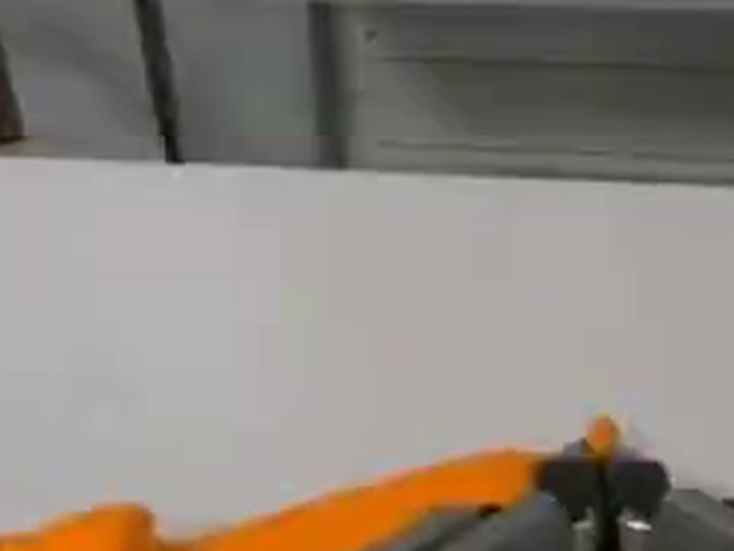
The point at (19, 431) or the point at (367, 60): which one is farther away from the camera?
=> the point at (367, 60)
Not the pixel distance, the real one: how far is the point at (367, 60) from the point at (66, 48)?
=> about 0.67 metres
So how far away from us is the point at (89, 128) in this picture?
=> about 1.89 metres
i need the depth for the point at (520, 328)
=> about 0.28 metres
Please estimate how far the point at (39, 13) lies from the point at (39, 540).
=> about 1.73 metres
